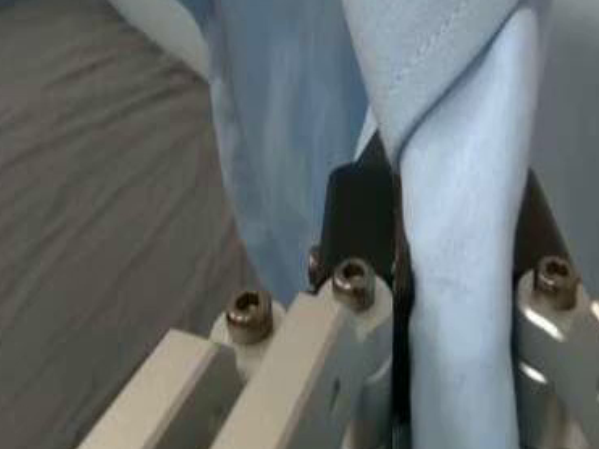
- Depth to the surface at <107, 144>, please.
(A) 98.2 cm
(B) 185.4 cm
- A
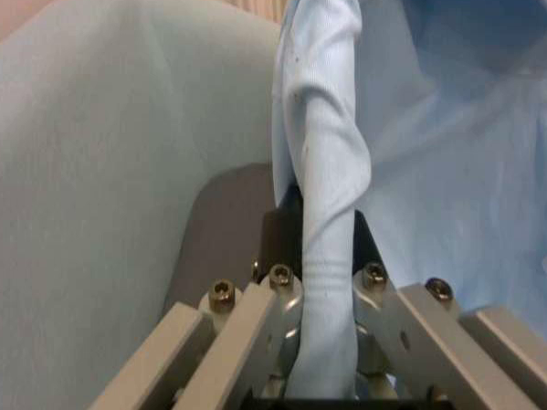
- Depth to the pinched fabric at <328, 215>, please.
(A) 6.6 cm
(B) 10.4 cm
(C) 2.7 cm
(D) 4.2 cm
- B
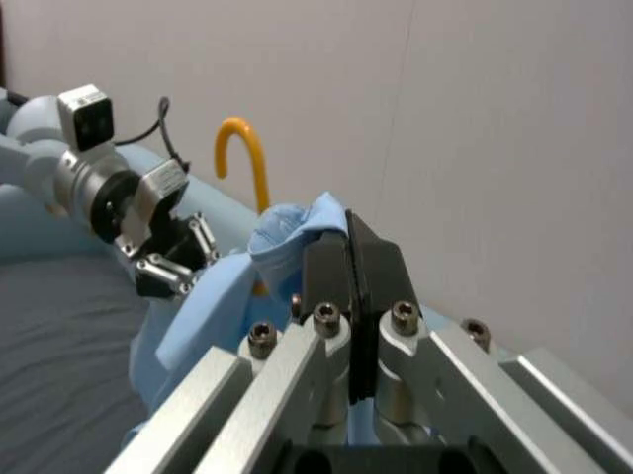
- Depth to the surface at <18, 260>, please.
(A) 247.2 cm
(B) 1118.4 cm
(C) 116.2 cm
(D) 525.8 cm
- C
